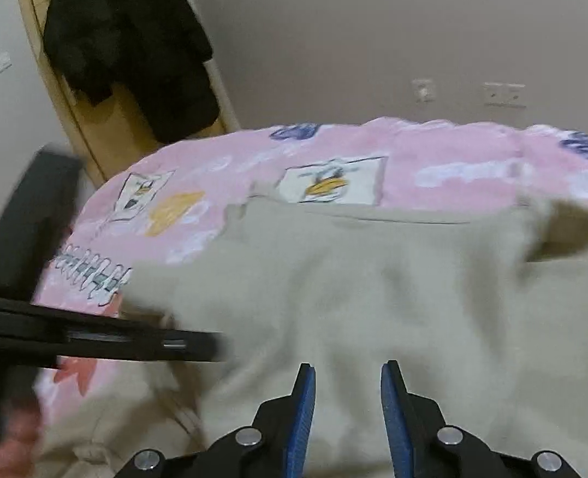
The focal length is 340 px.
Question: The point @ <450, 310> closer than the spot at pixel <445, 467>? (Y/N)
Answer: N.

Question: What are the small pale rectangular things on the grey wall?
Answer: Wall outlets

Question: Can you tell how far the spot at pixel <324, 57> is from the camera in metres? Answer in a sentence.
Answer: Judging by eye, the spot at pixel <324, 57> is 1.467 m from the camera.

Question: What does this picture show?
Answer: A gripper is reaching over a rumpled beige piece of fabric lying on a pink patterned cover.

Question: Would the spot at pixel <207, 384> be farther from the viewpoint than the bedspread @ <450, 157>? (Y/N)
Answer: N.

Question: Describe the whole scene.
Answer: A beige piece of cloth, possibly a garment, is spread out on a pink cover printed with cartoon-like pictures, with the dark fingers of a gripper in front of it. Behind it is a plain grey wall with outlets, and a dark garment hangs at the upper left. A blurry black object and part of a hand are at the left edge.

